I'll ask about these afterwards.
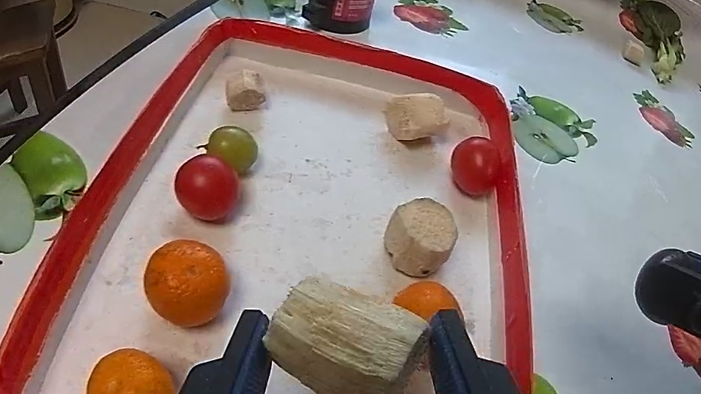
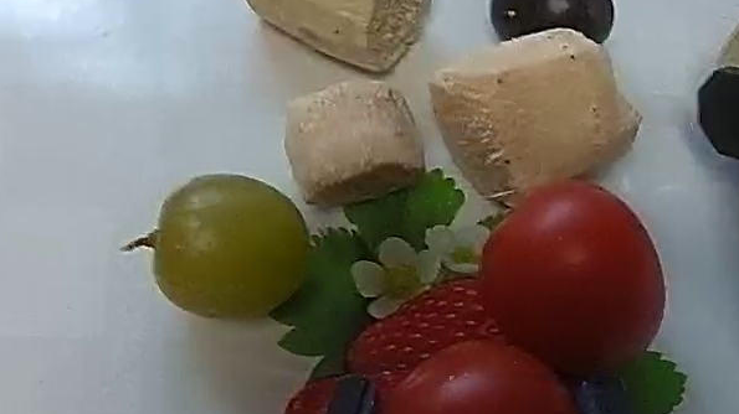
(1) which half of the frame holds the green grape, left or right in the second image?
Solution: Left
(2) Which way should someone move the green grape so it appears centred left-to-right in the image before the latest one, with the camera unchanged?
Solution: Right
